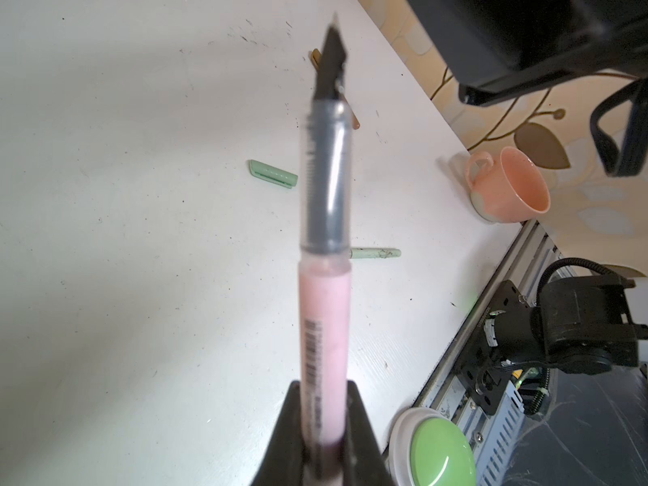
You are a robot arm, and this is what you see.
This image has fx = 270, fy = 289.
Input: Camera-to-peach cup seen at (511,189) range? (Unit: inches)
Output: 16.3 inches
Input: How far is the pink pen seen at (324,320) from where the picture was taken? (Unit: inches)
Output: 2.2 inches
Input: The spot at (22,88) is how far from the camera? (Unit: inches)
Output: 9.7 inches
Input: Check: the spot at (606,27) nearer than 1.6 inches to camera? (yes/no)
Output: no
